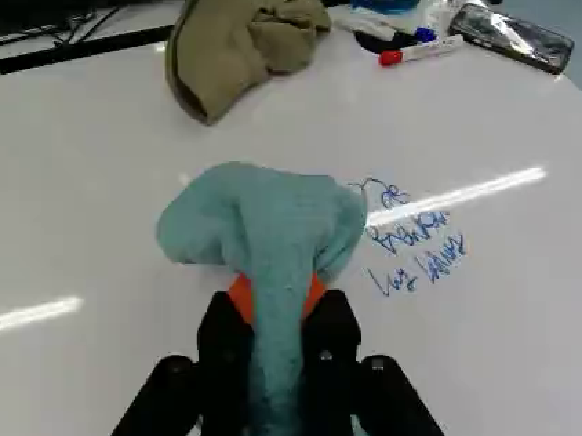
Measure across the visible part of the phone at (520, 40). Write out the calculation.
True span ≈ 16.0 cm
Edges: (457, 16), (569, 59)
Apparent span = √((569 − 457)² + (59 − 16)²) = 120 px
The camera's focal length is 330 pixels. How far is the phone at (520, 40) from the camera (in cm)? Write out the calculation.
Depth = focal length × true span ÷ apparent span = 330 × 16.0 ÷ 120 = 44.0 cm
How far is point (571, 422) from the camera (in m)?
0.243
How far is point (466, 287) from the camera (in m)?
0.296
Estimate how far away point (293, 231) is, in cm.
13.8
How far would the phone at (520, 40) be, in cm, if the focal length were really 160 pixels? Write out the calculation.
Depth = focal length × true span ÷ apparent span = 160 × 16.0 ÷ 120 = 21.3 cm
